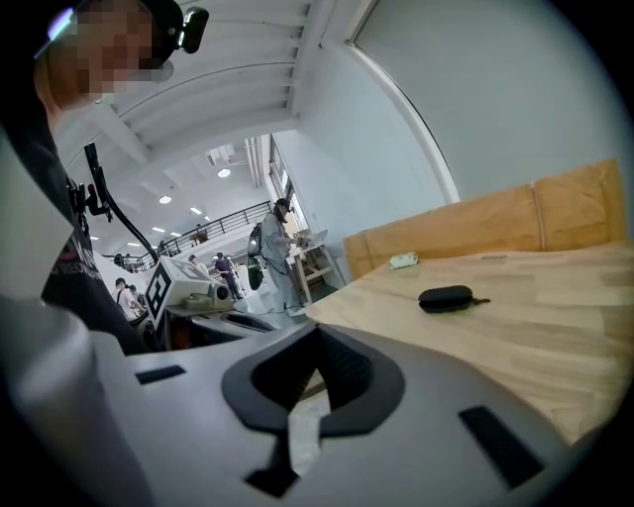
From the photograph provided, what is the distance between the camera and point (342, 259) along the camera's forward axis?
1752mm

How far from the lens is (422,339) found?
0.995 ft

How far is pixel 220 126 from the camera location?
4.358ft

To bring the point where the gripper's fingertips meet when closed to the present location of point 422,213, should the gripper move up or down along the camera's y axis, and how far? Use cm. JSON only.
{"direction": "up", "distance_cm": 27.9}

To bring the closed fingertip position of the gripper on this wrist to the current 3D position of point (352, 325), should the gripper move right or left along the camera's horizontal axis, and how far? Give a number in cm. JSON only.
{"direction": "right", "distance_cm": 13.8}

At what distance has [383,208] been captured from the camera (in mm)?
1041

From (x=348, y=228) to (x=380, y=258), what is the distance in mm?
546

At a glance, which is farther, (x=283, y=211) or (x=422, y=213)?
(x=283, y=211)

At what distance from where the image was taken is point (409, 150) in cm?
66.5

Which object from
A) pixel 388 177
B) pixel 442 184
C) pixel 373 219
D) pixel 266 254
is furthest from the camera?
pixel 266 254

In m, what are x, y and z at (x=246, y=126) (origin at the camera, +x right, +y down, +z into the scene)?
(-0.870, -1.585, 1.431)

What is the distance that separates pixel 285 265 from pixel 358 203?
103.0 cm

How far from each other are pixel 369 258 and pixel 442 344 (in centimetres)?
108.8

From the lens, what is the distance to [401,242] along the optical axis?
935mm

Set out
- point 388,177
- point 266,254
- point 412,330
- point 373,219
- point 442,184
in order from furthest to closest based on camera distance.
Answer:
point 266,254, point 373,219, point 388,177, point 442,184, point 412,330

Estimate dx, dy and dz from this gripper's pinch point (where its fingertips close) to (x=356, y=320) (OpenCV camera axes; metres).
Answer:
(0.158, 0.200, 0.414)

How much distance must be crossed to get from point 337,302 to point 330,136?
4.902 feet

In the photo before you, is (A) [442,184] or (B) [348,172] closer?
(A) [442,184]

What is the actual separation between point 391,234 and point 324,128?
49.30 inches

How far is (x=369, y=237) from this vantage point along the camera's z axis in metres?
1.238

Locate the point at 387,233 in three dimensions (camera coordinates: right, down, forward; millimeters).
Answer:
(533, -146, 1037)

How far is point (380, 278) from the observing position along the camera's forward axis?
0.796 m

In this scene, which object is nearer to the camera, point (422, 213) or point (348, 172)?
point (422, 213)

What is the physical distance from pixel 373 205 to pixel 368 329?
0.976 m

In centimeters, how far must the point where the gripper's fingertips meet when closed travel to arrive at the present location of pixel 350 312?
54.7

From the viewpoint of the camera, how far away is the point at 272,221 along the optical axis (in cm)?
170.0

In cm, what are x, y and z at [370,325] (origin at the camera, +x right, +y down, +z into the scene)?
(18.6, 24.5, 45.8)
